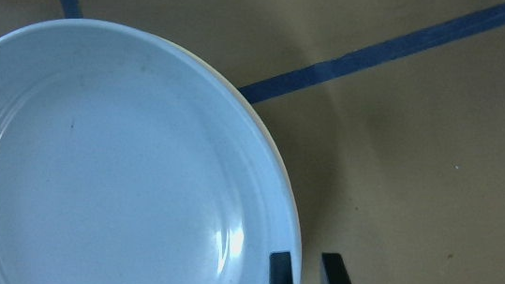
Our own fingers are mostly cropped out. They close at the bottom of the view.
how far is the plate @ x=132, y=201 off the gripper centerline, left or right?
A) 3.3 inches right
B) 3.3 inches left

B

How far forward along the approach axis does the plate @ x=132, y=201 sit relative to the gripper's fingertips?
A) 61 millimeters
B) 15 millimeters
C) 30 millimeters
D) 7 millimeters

A

